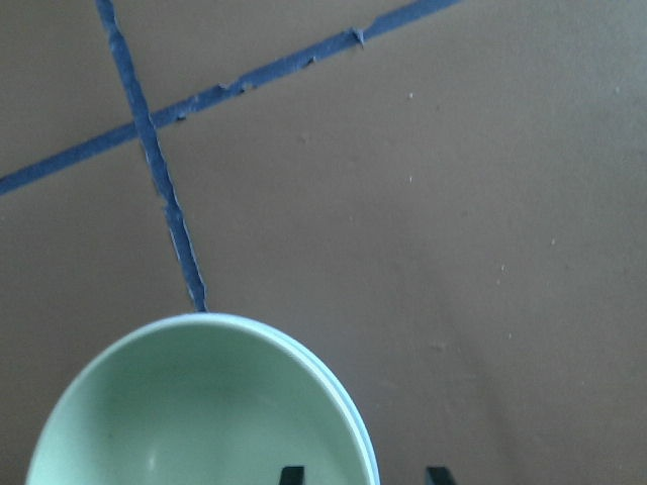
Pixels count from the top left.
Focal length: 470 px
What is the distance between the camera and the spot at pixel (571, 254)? 22.8 cm
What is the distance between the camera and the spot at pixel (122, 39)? 26.7 cm
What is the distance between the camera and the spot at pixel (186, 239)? 25.2 cm
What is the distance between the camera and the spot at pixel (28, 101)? 27.0 cm
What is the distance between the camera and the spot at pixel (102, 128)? 26.4 cm
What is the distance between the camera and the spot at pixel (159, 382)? 21.9 cm
